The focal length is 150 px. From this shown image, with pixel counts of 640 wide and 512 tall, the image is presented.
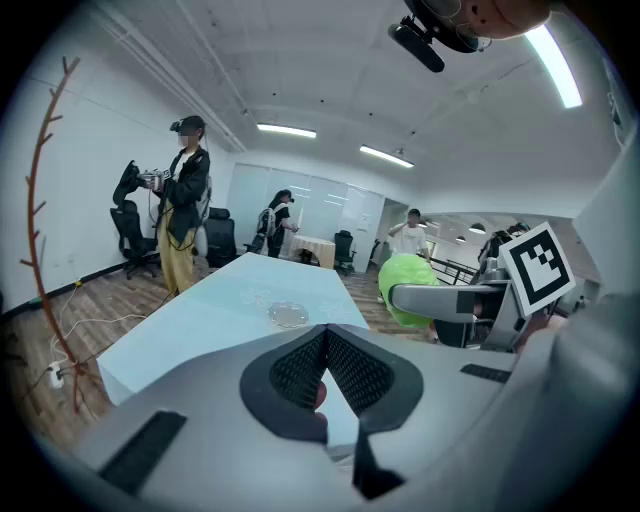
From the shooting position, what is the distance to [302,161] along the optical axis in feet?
11.46

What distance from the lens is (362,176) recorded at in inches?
147.35

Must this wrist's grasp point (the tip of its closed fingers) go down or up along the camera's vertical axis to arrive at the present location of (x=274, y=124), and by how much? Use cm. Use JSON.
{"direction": "up", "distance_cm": 242.2}

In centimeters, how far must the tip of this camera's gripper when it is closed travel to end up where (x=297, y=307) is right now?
51.9

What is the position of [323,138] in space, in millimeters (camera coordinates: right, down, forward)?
(67, -3005, 3376)

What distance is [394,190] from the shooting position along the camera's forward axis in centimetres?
390.3

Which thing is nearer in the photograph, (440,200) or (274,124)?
(274,124)

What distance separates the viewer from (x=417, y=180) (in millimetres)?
3874

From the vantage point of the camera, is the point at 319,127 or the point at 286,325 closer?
the point at 286,325

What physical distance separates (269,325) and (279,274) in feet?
1.58

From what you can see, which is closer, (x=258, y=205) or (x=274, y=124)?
(x=274, y=124)

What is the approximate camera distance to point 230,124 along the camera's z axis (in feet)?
7.90

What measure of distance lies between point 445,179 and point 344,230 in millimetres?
2965

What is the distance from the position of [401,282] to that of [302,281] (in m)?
0.81

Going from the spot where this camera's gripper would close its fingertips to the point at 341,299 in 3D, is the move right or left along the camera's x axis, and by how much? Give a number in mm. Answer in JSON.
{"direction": "right", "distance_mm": 104}

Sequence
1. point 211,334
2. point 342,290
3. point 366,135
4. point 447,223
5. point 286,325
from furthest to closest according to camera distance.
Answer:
point 447,223
point 366,135
point 342,290
point 286,325
point 211,334

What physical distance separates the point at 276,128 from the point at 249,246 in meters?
2.27

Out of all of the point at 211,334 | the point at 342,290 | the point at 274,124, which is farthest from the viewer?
the point at 274,124

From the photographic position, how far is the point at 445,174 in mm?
2875

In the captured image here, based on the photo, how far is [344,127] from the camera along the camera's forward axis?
9.287ft

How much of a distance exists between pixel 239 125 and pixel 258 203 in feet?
6.70

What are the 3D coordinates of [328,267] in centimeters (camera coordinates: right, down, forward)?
(16.2, 30.5, 321.5)

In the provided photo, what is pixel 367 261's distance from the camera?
13.969 ft

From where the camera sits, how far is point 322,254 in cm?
305.6

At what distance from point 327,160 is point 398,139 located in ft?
5.96

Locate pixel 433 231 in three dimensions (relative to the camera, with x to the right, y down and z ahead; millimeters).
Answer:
(4305, -837, 4957)

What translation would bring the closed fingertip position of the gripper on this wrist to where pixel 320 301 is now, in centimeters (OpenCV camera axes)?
(-1.0, 18.7, 61.8)
